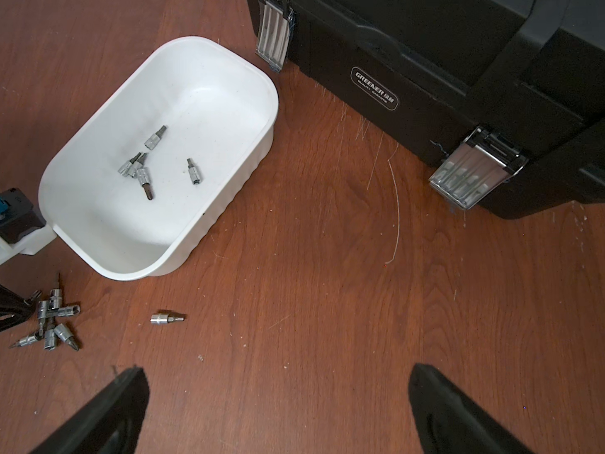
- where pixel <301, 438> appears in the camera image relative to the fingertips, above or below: Below.
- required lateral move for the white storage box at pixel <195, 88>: Left.
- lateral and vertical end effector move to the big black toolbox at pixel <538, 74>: Right by 16.4 centimetres; up by 8.9 centimetres.
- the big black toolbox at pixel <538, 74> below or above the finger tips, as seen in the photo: Above.
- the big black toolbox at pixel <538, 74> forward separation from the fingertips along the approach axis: 14.0 centimetres.
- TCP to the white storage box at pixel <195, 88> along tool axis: 34.1 centimetres.
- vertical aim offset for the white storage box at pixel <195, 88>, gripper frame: Up by 7.4 centimetres.
